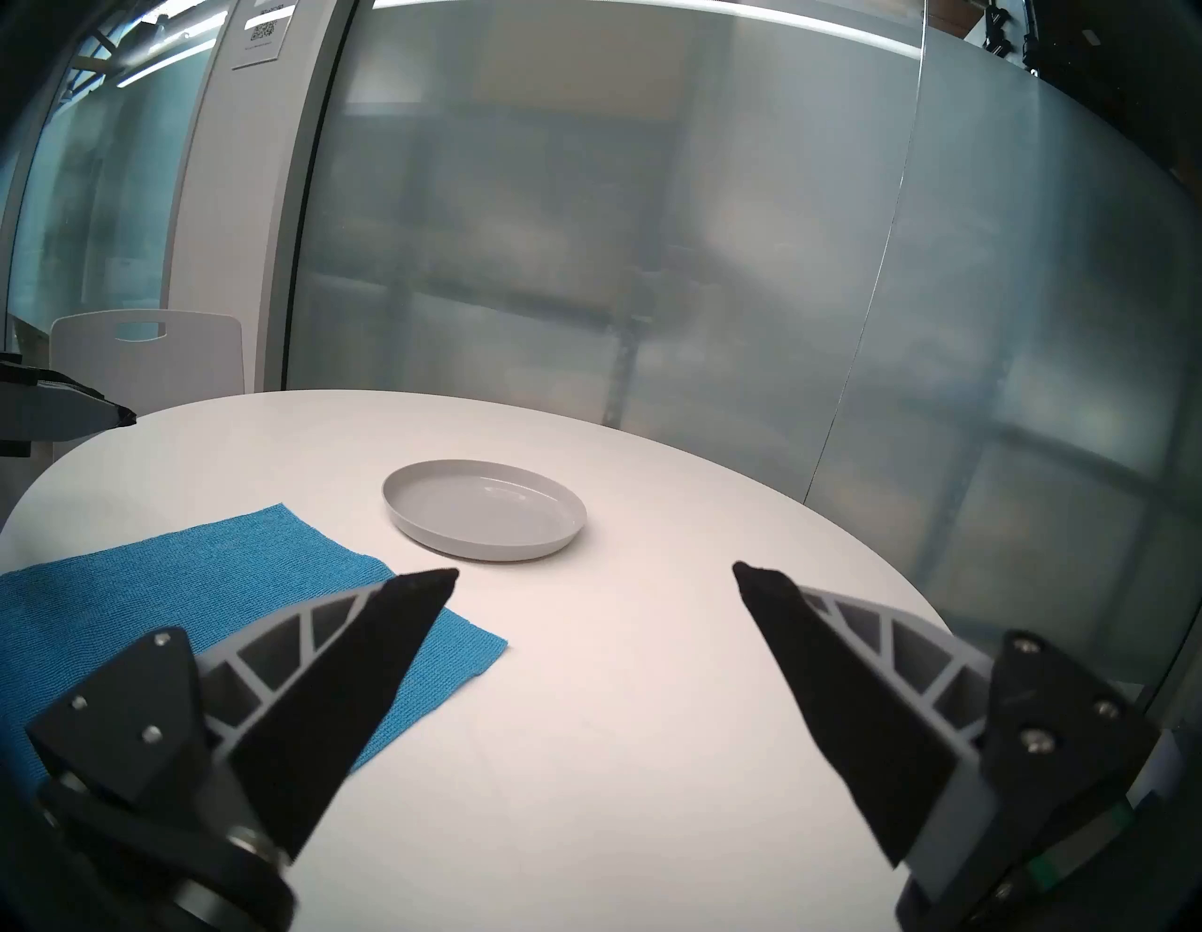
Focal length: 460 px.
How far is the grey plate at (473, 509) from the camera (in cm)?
40.5
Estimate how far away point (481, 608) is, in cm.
29.5
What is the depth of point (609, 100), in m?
0.881
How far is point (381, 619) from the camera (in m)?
0.079
